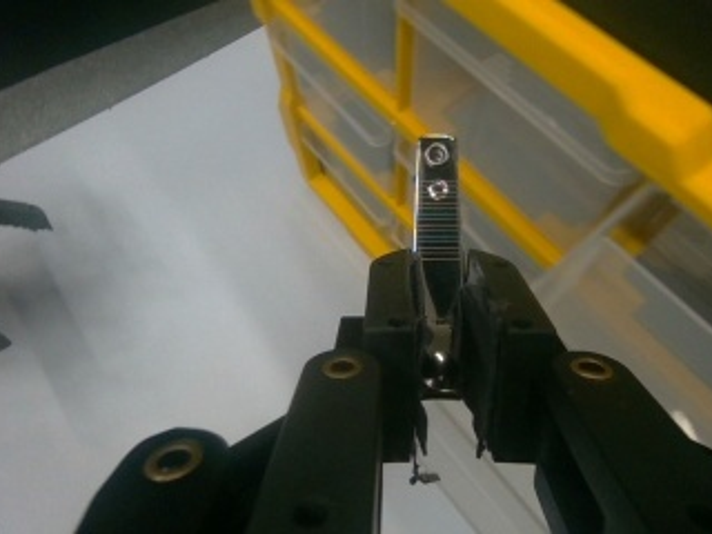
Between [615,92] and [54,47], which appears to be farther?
[54,47]

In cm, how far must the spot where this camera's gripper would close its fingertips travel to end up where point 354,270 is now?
34.3

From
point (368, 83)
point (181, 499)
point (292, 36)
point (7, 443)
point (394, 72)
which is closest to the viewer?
point (181, 499)

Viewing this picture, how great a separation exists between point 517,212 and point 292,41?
0.592 ft

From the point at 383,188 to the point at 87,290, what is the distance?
30.6 cm

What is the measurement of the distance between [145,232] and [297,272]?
0.158 meters

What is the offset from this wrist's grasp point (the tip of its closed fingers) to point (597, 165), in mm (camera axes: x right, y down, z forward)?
(58, -38, 34)

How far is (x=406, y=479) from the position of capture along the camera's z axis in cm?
37.7

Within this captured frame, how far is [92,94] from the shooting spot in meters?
1.298

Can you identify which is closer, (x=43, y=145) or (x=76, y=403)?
(x=76, y=403)

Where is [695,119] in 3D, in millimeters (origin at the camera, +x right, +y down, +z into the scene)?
(87, -38, 118)

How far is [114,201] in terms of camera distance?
50.5 cm

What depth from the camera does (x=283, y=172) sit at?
0.504m

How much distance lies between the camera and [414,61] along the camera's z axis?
0.219 metres

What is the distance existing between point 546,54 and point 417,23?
0.234 feet

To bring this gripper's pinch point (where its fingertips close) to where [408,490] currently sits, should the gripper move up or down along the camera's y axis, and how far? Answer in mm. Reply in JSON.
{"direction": "down", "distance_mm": 168}

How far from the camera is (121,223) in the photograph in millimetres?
494

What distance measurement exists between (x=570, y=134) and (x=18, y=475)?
0.472 m

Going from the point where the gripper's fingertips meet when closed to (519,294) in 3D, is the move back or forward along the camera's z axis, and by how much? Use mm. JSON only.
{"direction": "back", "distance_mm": 29}

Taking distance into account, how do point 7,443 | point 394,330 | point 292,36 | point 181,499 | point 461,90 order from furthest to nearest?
point 7,443 > point 292,36 > point 461,90 > point 394,330 > point 181,499

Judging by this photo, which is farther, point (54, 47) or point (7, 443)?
point (54, 47)

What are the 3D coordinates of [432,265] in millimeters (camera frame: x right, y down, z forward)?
(15, 0, 90)

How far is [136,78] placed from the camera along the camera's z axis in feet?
4.273

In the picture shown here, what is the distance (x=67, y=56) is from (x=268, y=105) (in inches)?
42.58

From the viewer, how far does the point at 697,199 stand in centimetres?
12.1

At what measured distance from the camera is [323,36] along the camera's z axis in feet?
0.909

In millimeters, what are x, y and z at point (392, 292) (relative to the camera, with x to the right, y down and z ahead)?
(7, 5, 85)
